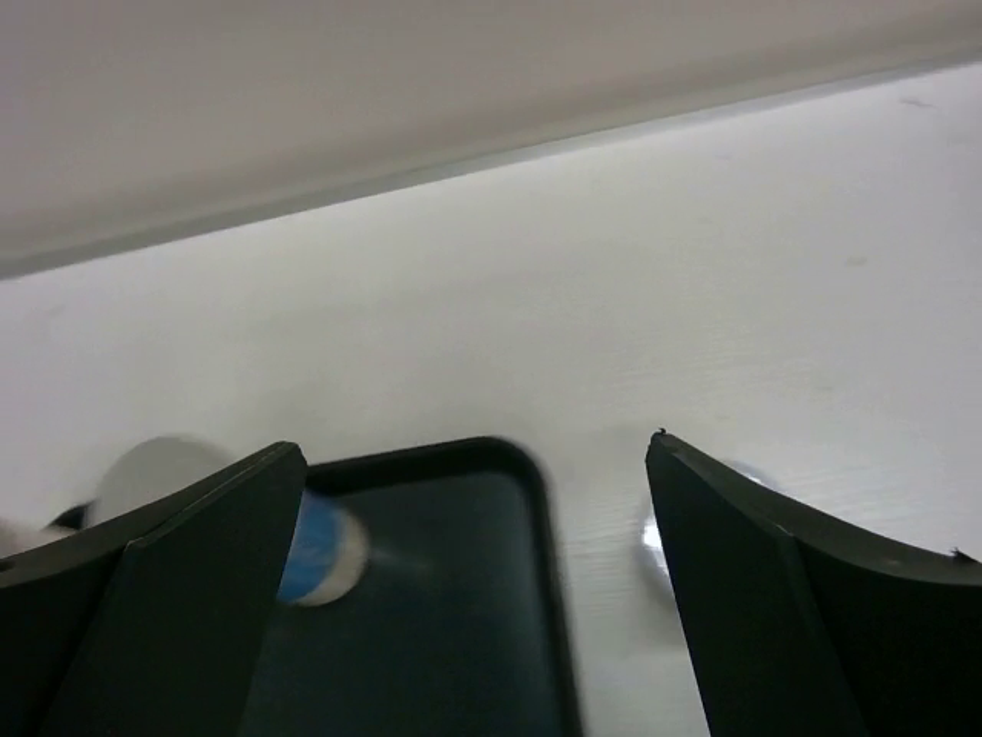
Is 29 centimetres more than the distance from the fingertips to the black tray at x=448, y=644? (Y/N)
Y
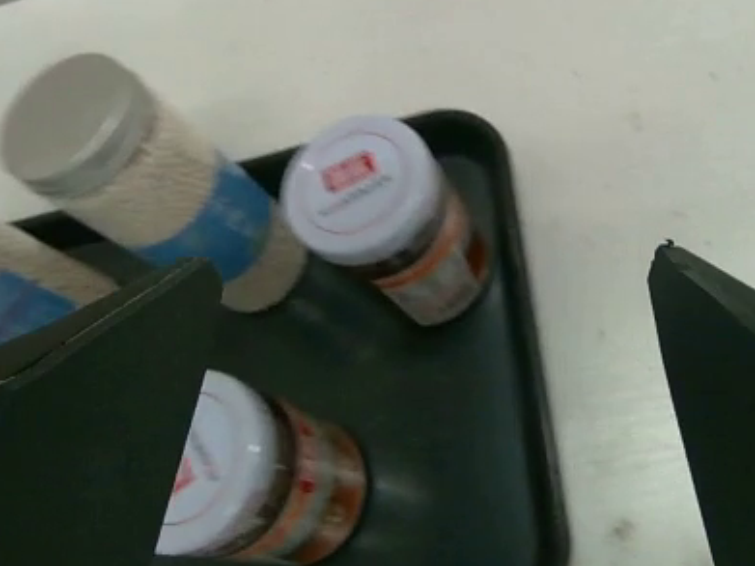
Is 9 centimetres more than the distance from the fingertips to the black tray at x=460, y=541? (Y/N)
N
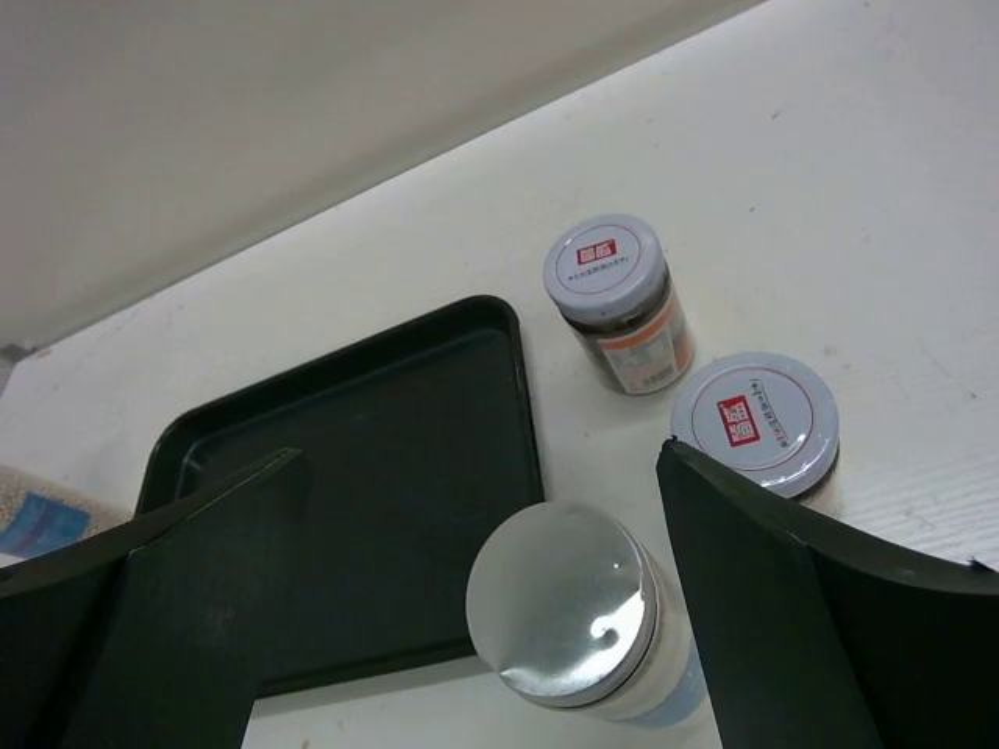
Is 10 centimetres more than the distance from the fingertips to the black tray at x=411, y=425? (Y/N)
N
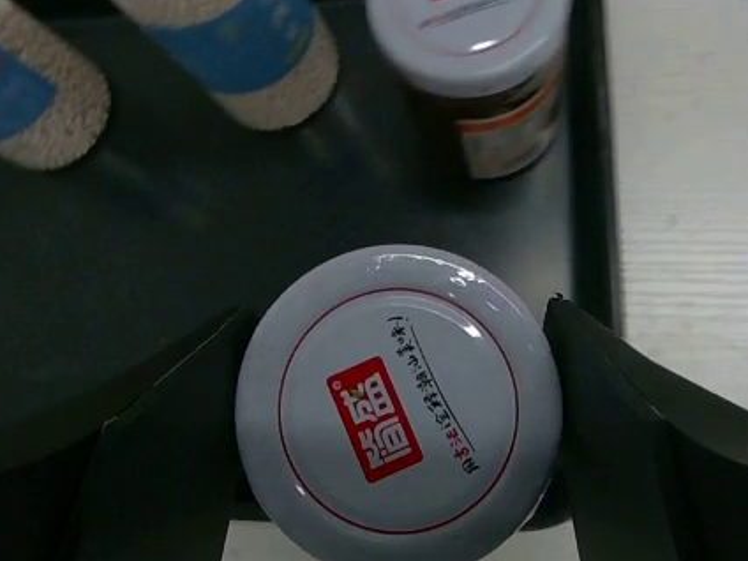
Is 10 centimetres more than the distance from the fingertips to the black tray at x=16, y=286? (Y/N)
N
